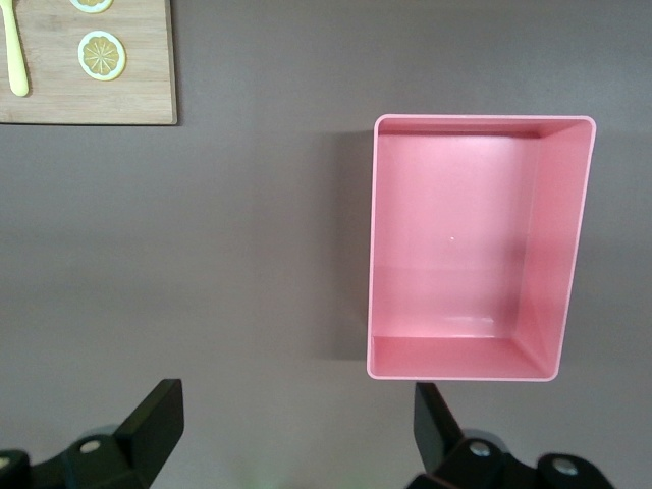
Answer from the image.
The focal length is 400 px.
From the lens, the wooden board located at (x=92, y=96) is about 0.512 metres away.
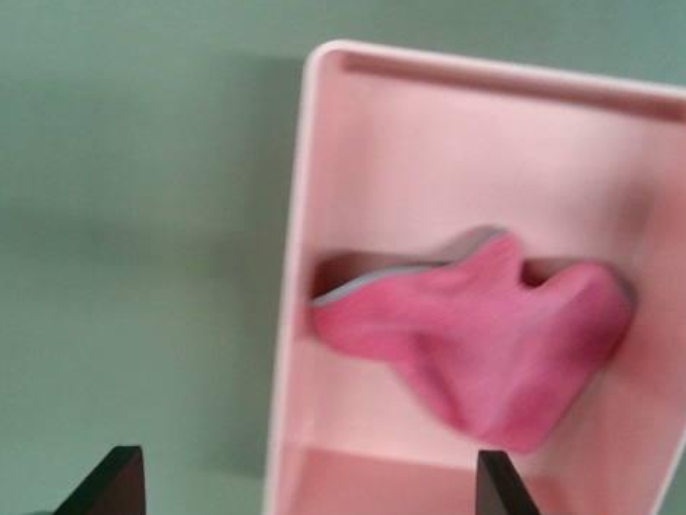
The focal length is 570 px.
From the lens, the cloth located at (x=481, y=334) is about 0.351 metres away.
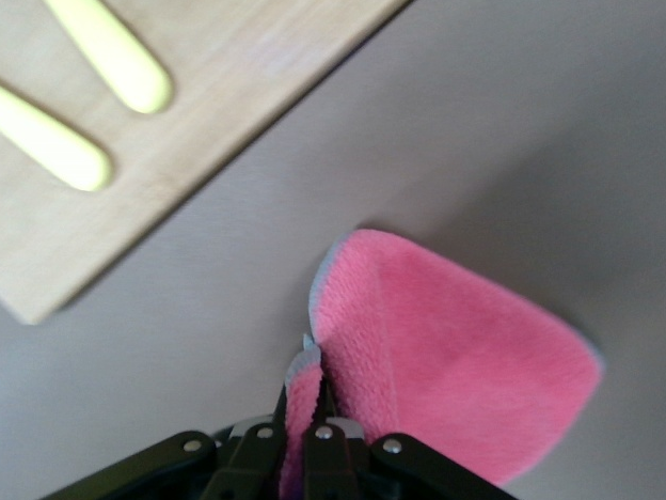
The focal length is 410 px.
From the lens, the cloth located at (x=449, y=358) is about 0.208 metres away.
